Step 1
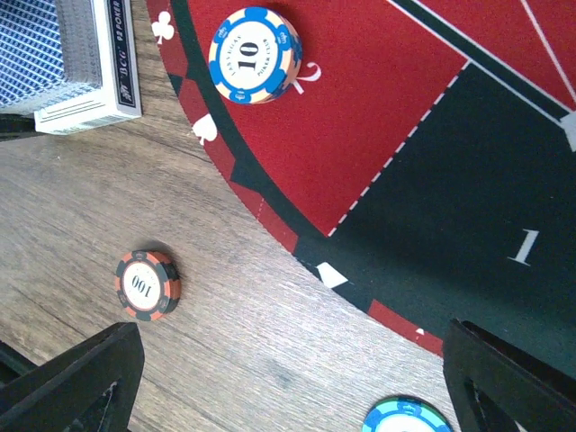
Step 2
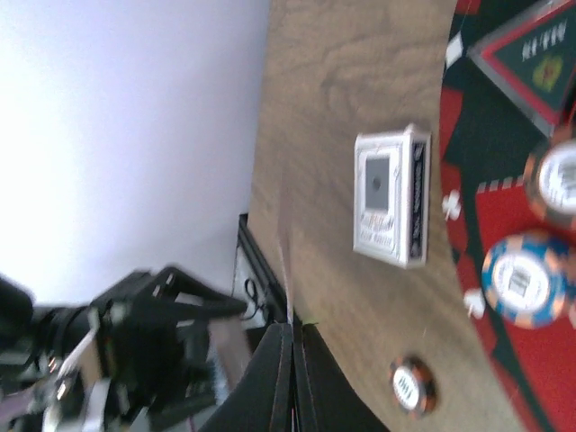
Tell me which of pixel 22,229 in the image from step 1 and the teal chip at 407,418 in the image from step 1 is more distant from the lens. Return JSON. {"result": "pixel 22,229 in the image from step 1"}
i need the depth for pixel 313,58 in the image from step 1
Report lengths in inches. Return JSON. {"result_in": 6.0}
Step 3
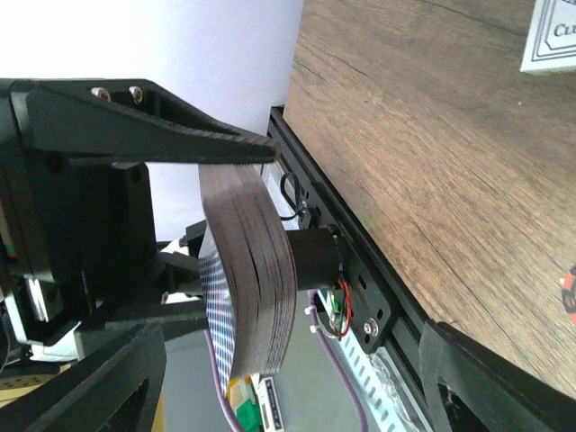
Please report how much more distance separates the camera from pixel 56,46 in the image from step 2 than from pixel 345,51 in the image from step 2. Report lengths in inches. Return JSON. {"result_in": 6.0}
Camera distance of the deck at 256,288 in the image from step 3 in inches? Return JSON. {"result_in": 3.8}
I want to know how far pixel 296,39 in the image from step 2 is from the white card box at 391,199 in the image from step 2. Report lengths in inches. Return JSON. {"result_in": 10.9}
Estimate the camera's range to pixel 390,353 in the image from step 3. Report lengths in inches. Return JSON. {"result_in": 11.9}
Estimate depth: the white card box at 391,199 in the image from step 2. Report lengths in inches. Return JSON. {"result_in": 9.6}
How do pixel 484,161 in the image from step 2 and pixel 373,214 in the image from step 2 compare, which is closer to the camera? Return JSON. {"result": "pixel 484,161 in the image from step 2"}
